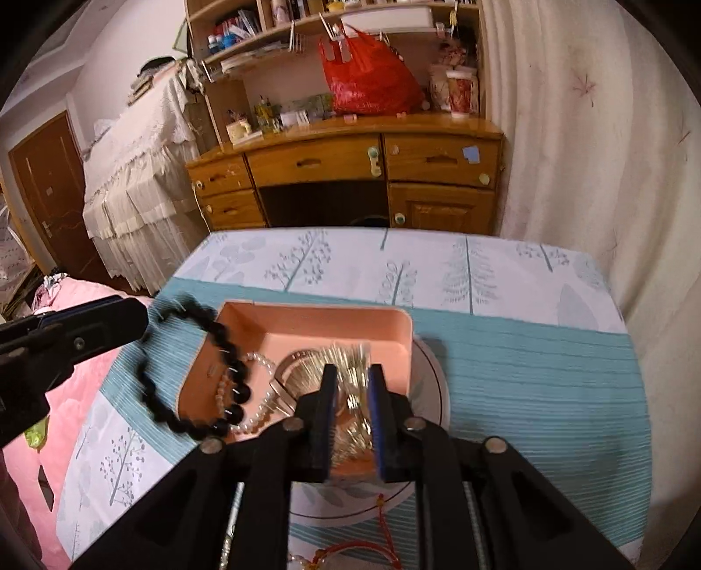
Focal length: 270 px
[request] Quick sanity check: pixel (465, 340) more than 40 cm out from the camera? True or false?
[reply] false
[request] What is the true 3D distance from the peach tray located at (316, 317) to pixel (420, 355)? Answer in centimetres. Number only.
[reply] 10
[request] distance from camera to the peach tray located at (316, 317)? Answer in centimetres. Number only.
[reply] 23
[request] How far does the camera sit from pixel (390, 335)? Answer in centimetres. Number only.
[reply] 23
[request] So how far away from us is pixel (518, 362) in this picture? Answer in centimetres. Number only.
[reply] 20
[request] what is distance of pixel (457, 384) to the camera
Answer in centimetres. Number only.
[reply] 20
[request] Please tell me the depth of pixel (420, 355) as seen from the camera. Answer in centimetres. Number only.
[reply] 23
